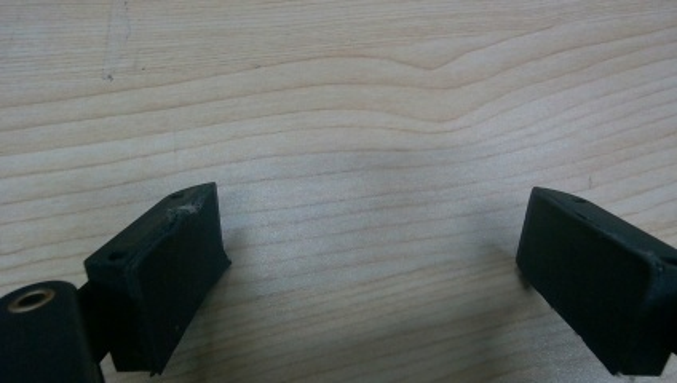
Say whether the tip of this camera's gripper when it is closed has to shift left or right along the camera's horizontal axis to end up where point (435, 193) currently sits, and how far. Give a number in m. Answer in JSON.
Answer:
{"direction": "right", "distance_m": 0.020}

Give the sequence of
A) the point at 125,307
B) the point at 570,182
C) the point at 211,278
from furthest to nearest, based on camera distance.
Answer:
the point at 570,182 → the point at 211,278 → the point at 125,307

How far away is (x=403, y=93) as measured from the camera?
0.409 ft

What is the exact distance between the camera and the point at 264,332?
89mm

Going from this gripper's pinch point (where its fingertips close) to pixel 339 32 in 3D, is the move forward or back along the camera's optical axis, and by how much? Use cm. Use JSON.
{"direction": "forward", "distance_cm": 2.6}

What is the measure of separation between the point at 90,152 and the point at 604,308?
143mm

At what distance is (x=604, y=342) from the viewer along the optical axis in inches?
2.47

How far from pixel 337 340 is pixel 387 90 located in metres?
0.09

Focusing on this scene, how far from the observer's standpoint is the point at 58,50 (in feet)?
0.43

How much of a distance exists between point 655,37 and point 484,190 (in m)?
0.11

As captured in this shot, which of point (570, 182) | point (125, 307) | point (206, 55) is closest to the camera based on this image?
point (125, 307)

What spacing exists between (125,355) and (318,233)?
0.05 metres

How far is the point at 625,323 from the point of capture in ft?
0.19

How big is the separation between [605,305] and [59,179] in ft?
0.48

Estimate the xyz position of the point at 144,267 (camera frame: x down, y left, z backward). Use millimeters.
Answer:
(13, 34, -61)

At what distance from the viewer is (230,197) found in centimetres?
10.6

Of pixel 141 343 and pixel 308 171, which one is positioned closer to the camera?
pixel 141 343

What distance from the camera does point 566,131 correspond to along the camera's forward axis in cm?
11.8

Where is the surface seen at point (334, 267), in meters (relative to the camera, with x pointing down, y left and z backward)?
(0.021, 0.001, -0.097)

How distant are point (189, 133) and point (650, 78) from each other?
0.17 m

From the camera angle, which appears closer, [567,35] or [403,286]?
[403,286]

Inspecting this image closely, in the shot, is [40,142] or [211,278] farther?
[40,142]

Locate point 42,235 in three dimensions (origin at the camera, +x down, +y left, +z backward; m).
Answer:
(0.013, 0.086, -0.100)

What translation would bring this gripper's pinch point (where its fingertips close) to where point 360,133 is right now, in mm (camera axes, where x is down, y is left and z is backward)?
(-26, 3, -4)

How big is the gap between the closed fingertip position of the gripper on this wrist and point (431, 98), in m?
0.05

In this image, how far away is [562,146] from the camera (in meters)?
0.12

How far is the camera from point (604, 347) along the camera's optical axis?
0.06 metres
